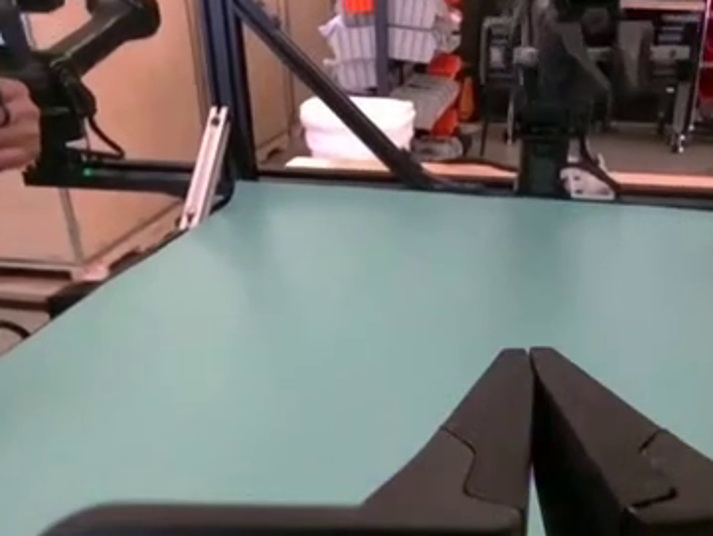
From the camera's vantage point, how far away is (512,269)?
1.832ft

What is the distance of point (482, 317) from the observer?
1.597 feet

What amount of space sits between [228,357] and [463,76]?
3052 millimetres

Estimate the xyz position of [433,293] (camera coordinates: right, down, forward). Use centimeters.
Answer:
(6.5, 2.1, 52.5)

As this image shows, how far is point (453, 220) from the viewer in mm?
667

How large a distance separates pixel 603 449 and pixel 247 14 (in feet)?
2.351

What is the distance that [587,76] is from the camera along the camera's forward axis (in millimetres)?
467

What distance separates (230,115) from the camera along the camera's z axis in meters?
0.762

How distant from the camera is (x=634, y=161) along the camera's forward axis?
3.243 m

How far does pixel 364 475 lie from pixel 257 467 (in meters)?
0.059

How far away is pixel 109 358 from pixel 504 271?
1.031 ft

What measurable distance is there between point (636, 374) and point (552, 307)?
101mm

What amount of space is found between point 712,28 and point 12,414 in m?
4.055

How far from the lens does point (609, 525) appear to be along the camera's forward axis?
6.1cm

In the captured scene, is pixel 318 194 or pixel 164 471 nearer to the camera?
pixel 164 471

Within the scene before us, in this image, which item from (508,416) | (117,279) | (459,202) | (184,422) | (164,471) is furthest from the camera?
(459,202)

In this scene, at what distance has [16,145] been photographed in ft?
1.881

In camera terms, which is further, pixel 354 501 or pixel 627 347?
pixel 627 347

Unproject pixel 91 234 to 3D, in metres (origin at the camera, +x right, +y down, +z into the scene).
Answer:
(-0.942, -0.123, 2.509)

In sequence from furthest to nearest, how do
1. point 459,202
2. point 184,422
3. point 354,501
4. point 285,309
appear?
point 459,202 > point 285,309 > point 184,422 > point 354,501

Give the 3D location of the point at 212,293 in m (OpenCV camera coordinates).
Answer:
(-0.114, 0.021, 0.547)

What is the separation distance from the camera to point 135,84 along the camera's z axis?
2.533 m

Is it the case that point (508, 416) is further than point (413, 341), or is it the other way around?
point (413, 341)
